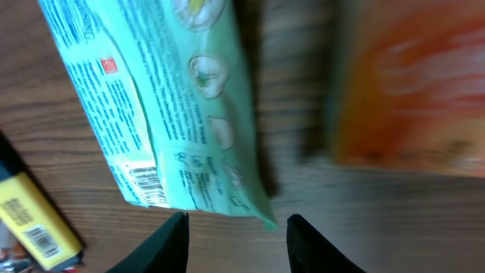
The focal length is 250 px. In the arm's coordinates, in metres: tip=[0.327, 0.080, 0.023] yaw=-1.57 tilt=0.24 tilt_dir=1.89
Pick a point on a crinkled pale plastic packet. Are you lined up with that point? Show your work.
Crinkled pale plastic packet: at (150, 51)
Where the gripper would land: (245, 206)
Offset right in the picture: about -0.031 m
Offset up in the picture: about 0.062 m
Picture right, in the arm's axes = (cos(yaw), sin(yaw)) = (cos(-1.57), sin(-1.57)) = (0.001, -1.000)
Picture up, in the arm's axes = (-sin(yaw), cos(yaw)) = (1.000, 0.001)
Move = offset right * picture right + offset up * picture up = -0.031 * (0.001, -1.000) + 0.062 * (1.000, 0.001) = (0.062, 0.031) m
New position = tip + move = (0.327, 0.080) + (0.062, 0.031) = (0.389, 0.111) m
Length of the move = sqrt(0.062^2 + 0.031^2) = 0.069 m
Lined up (within 0.02 m)? 0.069 >= 0.02, so no
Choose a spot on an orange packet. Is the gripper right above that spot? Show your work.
Orange packet: at (408, 126)
Where the gripper would land: (245, 206)
Offset right in the picture: about 0.045 m
Offset up in the picture: about 0.047 m
Picture right, in the arm's axes = (cos(yaw), sin(yaw)) = (cos(-1.57), sin(-1.57)) = (0.001, -1.000)
Picture up, in the arm's axes = (-sin(yaw), cos(yaw)) = (1.000, 0.001)
Move = offset right * picture right + offset up * picture up = 0.045 * (0.001, -1.000) + 0.047 * (1.000, 0.001) = (0.047, -0.045) m
New position = tip + move = (0.327, 0.080) + (0.047, -0.045) = (0.374, 0.035) m
Length of the move = sqrt(0.047^2 + (-0.045)^2) = 0.065 m
Lined up (within 0.02 m)? 0.065 >= 0.02, so no
